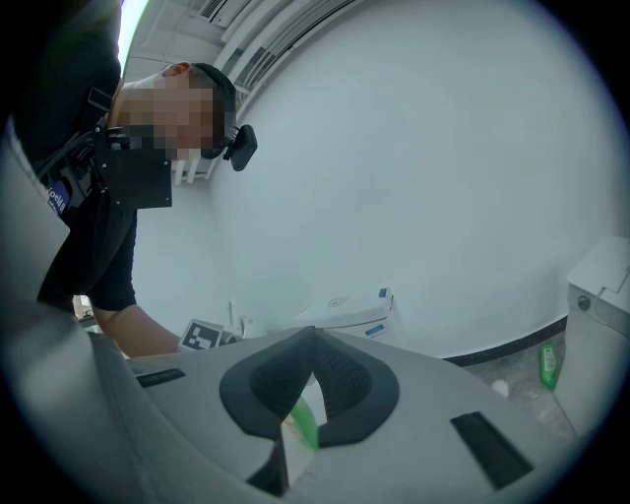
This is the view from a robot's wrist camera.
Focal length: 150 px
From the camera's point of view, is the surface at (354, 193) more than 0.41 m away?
yes
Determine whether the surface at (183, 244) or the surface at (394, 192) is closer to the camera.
the surface at (394, 192)
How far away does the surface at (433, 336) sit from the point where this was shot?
about 0.624 m
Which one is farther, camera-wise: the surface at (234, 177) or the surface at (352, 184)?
the surface at (234, 177)
